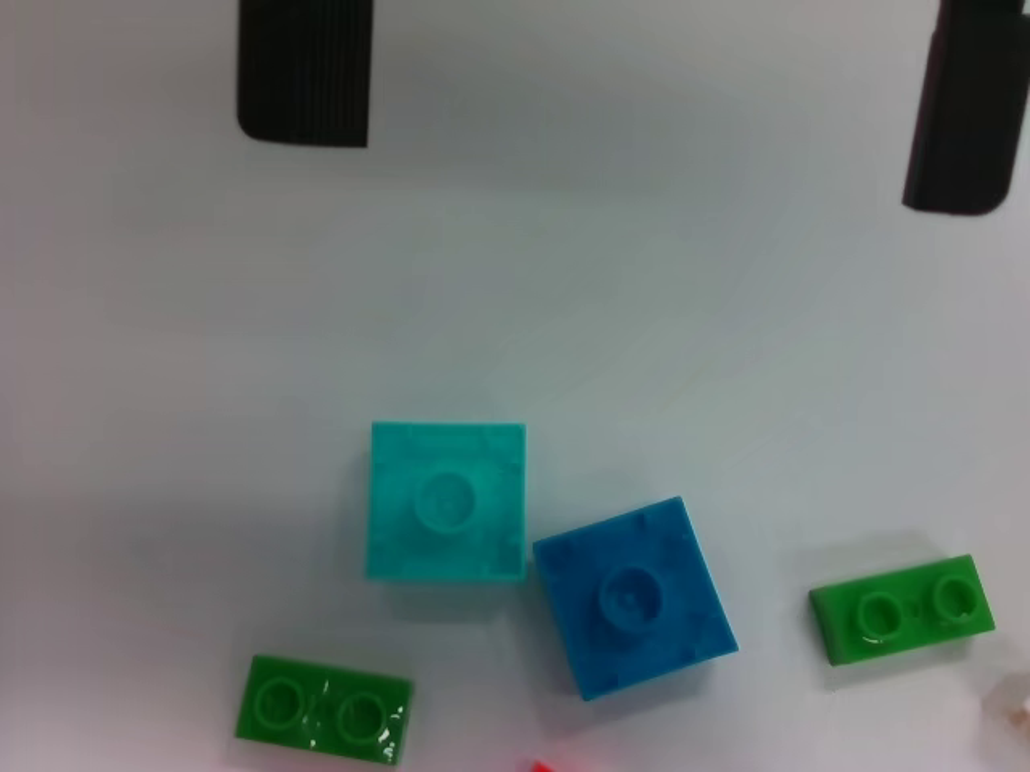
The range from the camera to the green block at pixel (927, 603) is 7.7 inches.
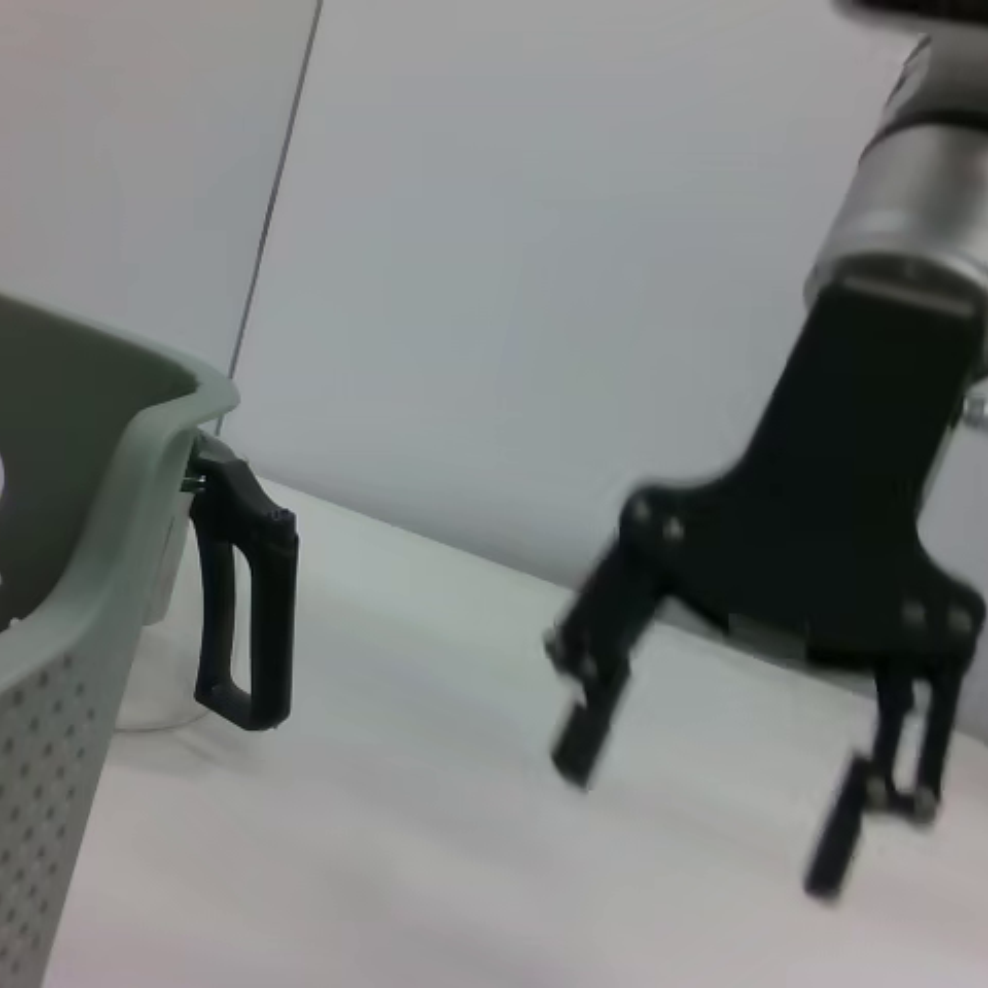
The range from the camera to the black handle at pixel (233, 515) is 19.2 inches.
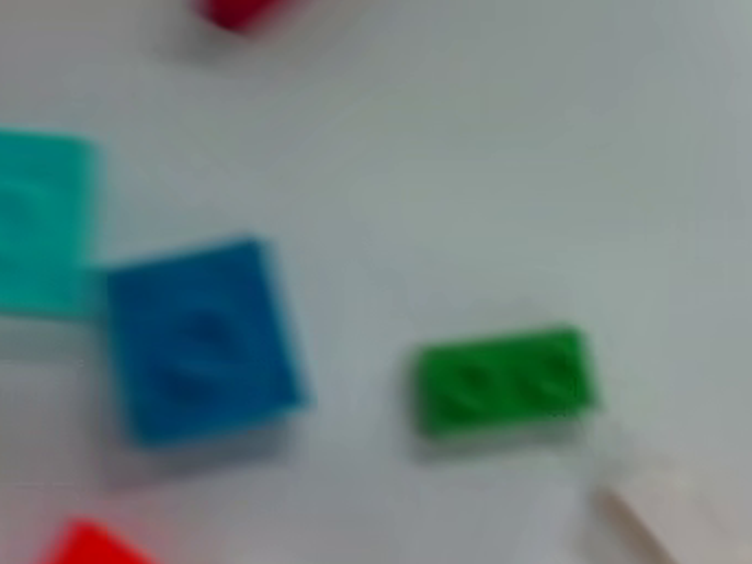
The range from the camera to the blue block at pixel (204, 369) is 9.2 inches.
